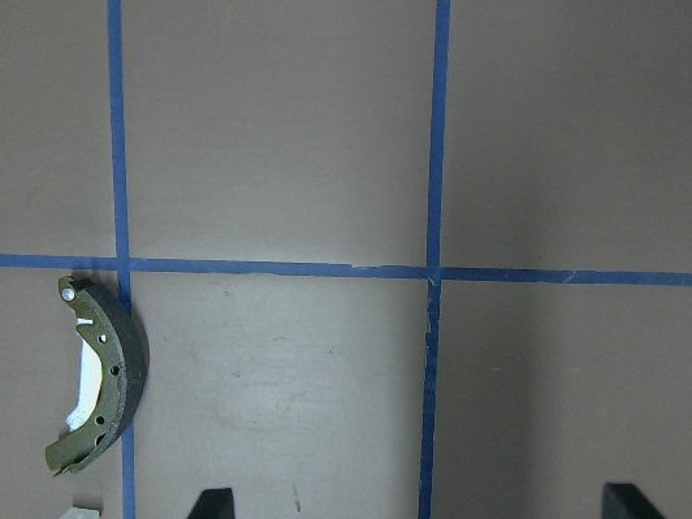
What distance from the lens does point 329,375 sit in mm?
469

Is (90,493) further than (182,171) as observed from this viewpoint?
Yes

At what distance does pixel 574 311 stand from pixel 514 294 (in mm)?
48

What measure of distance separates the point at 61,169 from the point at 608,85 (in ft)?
1.35

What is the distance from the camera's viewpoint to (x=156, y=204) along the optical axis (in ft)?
1.52

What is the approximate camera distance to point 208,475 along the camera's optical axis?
0.48 metres

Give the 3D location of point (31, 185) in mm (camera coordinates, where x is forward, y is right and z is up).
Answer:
(467, -238, 56)

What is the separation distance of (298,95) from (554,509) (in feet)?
1.25

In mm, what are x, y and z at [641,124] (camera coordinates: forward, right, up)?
(437, 218, 100)

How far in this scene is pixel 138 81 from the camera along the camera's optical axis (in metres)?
0.46

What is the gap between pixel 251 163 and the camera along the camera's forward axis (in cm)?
45.6

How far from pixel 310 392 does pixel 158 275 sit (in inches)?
5.84

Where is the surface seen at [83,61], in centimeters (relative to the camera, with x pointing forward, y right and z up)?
(45.5, -19.3, 14.6)

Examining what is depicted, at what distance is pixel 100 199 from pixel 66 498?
0.24 meters

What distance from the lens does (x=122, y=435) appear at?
1.586 feet

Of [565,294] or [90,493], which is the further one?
[90,493]

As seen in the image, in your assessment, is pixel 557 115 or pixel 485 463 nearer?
pixel 557 115

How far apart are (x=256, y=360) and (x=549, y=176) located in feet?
0.86

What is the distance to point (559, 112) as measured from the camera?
0.44 meters

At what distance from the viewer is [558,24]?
434 millimetres

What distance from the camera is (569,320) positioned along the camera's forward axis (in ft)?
1.49
